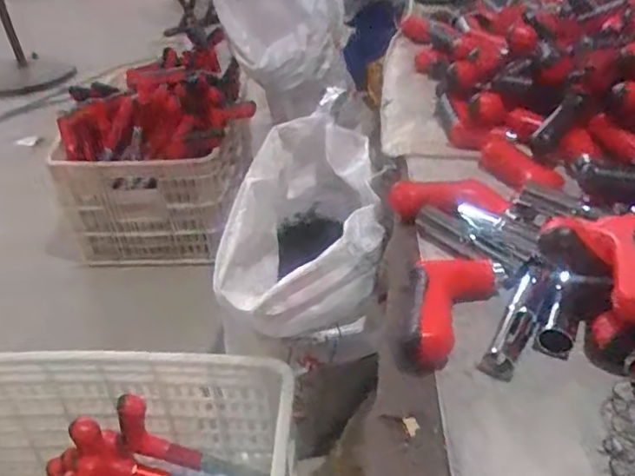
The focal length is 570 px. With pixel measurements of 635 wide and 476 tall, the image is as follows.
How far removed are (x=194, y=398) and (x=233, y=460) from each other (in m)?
0.173

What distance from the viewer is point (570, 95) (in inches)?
27.17

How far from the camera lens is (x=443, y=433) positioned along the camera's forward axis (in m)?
0.420

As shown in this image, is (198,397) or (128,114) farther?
(128,114)

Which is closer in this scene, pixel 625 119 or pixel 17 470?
pixel 625 119

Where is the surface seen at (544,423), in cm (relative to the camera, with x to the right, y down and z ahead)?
(17.2, 14.1, 43.3)

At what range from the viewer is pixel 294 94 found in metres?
1.489

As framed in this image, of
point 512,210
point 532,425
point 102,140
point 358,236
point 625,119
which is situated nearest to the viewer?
point 532,425

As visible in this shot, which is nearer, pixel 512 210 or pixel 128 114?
pixel 512 210

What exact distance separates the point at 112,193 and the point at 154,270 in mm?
265

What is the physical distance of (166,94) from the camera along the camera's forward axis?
4.266 feet

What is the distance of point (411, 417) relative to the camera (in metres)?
0.440

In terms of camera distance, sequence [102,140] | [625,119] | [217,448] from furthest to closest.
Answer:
1. [102,140]
2. [217,448]
3. [625,119]

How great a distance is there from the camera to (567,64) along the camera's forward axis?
69.4 centimetres

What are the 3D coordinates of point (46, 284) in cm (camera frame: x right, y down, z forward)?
(-74.5, 12.8, 156.5)

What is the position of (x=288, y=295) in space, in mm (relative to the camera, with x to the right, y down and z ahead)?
(-42, 84, 828)

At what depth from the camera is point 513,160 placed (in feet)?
2.164

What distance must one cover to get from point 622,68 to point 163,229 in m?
1.078

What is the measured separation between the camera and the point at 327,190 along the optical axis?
42.94 inches

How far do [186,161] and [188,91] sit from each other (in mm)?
157

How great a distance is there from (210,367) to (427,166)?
42.5 centimetres

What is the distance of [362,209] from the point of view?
33.11 inches

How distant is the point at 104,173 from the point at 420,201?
0.917 meters
